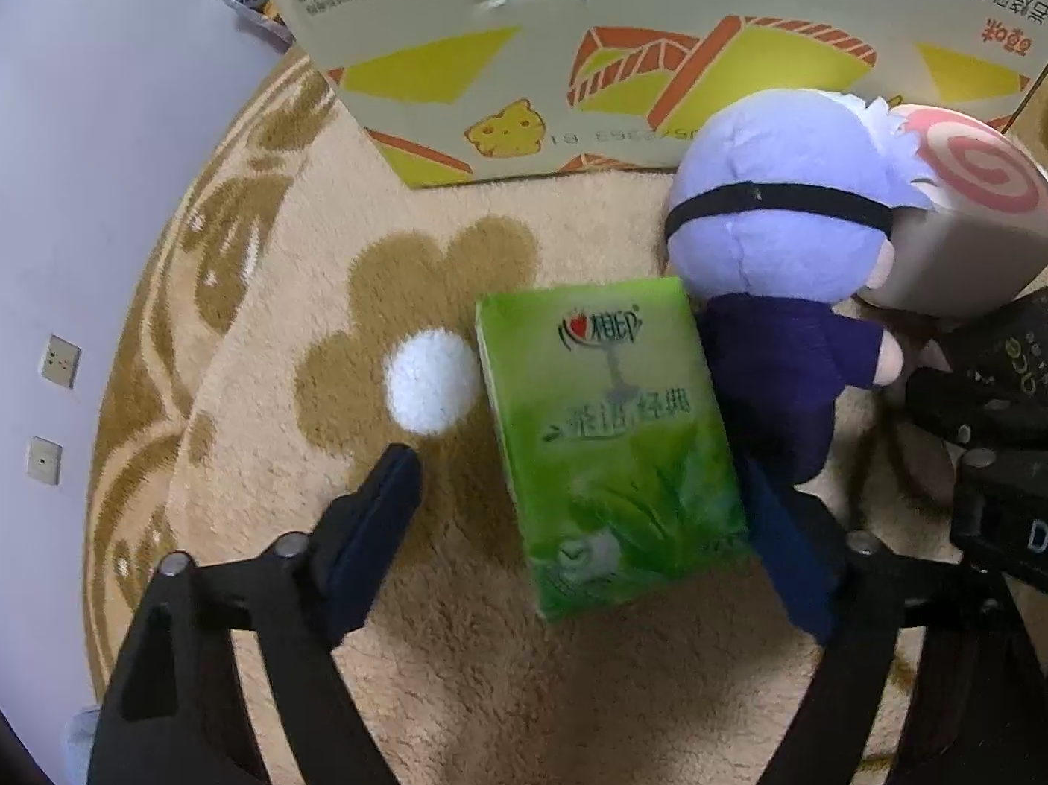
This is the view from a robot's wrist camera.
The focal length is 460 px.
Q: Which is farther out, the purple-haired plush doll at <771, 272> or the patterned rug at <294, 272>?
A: patterned rug
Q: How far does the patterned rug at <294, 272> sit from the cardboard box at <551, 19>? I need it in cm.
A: 14.2
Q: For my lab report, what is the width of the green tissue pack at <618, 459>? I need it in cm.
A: 4.8
